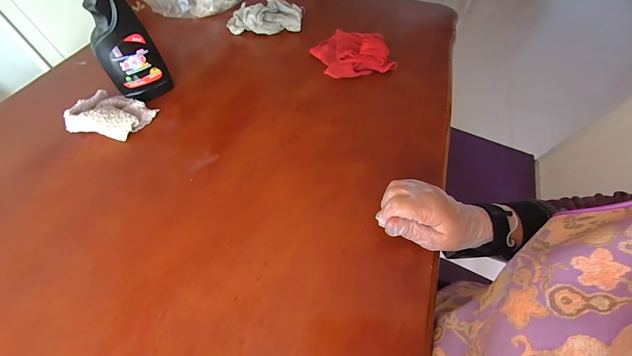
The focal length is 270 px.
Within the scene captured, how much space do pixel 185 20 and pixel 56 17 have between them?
55.4 cm

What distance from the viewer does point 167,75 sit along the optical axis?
489mm

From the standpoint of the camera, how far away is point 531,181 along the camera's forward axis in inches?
34.32

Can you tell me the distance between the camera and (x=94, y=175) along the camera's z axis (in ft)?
1.332

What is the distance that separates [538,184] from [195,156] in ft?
3.011

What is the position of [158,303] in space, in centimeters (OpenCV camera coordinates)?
(-18.1, 14.5, 30.7)

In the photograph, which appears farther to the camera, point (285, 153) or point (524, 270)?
point (285, 153)

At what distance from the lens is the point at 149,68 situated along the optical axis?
0.458 meters

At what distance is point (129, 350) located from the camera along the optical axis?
11.13 inches

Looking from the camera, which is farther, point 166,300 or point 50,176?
point 50,176

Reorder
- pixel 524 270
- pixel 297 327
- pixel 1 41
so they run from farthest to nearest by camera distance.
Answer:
pixel 1 41 → pixel 297 327 → pixel 524 270

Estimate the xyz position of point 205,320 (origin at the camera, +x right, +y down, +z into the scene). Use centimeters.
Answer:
(-12.3, 15.7, 29.5)

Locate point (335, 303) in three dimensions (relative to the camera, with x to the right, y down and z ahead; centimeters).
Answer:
(2.3, 14.7, 31.3)

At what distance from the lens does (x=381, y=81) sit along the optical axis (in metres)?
0.537

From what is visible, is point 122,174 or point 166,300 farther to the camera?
point 122,174

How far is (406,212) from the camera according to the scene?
0.993 ft

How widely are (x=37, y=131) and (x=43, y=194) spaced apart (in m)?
0.151

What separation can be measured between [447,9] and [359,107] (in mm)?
460

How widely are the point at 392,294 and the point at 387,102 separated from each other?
343 millimetres

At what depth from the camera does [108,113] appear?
0.429 meters

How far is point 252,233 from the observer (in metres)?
0.354

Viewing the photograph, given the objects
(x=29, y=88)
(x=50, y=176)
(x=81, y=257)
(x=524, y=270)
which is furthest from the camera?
(x=29, y=88)

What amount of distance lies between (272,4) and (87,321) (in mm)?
676
